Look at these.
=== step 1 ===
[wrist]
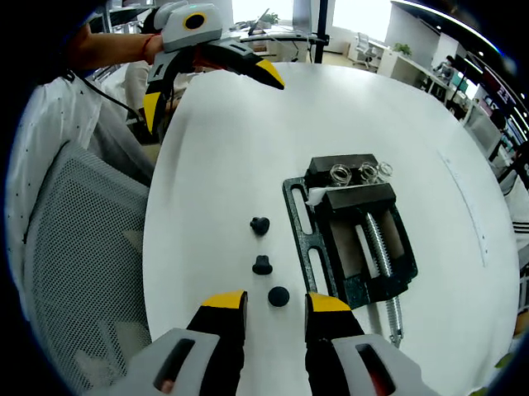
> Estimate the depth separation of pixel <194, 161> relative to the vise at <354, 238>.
Looks like 7.4 cm.
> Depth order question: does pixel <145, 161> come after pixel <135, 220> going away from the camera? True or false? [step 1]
true
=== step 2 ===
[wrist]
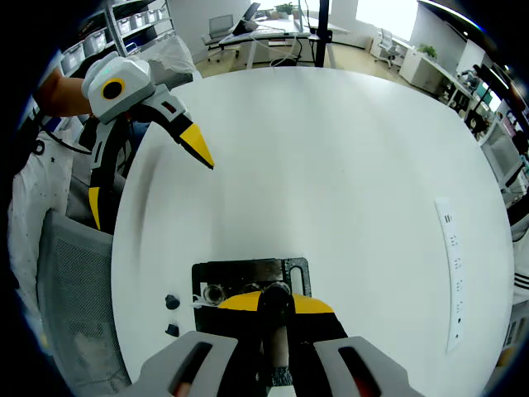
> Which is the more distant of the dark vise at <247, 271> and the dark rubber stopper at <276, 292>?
The dark vise is more distant.
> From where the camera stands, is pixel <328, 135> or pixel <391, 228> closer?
It's pixel <391, 228>.
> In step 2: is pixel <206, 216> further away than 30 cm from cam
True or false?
false
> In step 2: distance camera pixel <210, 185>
Its depth is about 24.0 cm.
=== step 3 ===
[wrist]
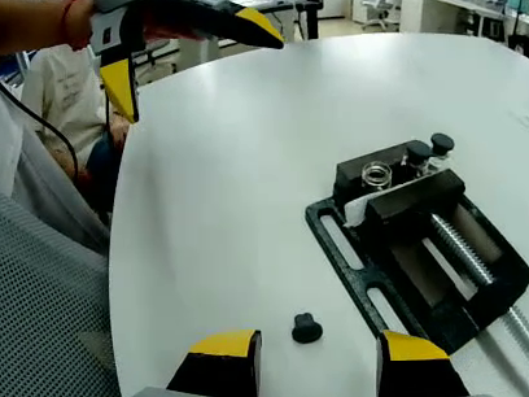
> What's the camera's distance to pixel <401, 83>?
I'd estimate 37.5 cm.
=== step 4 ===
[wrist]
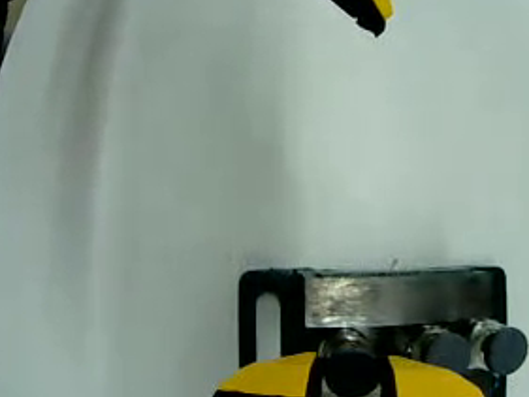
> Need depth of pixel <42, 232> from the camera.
Its depth is about 20.6 cm.
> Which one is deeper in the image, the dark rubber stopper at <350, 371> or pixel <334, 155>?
Pixel <334, 155>.
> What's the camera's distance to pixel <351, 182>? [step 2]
About 23.3 cm from the camera.
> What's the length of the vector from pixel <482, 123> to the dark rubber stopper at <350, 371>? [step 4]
About 16.8 cm, straight-line.
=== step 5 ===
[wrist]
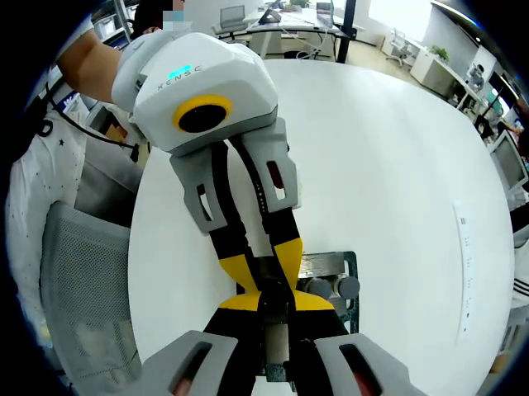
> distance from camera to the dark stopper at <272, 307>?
It's 12.3 cm away.
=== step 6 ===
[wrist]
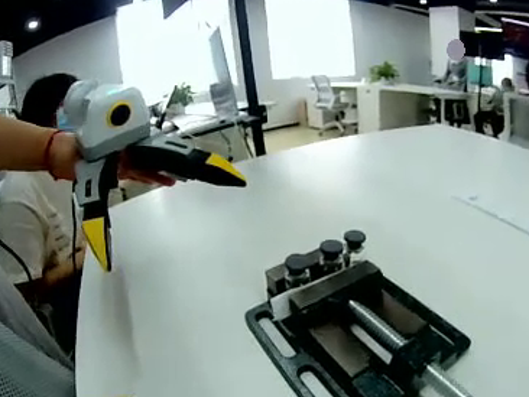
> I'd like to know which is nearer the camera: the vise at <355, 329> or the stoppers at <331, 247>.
That would be the vise.
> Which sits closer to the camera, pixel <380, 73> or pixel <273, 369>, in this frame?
Closer: pixel <273, 369>
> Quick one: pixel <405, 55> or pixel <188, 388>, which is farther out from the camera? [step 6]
Pixel <405, 55>.
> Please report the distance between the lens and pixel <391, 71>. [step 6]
Estimated at 438.8 cm.
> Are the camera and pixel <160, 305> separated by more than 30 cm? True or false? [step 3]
false
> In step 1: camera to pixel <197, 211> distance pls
Maybe 18.9 cm.
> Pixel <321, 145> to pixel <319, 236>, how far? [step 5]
Somewhere around 13.9 cm.
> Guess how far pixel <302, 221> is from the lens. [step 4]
Looks like 20.1 cm.
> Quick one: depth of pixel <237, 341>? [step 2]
Approximately 5.4 cm.
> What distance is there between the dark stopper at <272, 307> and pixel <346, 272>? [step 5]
roughly 10.5 cm
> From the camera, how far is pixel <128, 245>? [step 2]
Approximately 20.8 cm.
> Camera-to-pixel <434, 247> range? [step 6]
Roughly 32.2 cm from the viewpoint.
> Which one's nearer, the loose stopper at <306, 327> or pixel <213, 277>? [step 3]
Should be the loose stopper at <306, 327>.
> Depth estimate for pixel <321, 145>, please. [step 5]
Somewhere near 24.7 cm.
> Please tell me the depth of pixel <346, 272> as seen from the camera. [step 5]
18.2 cm or so.
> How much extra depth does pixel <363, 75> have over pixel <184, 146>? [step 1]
Roughly 19.6 cm.
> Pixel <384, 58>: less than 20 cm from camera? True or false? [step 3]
false
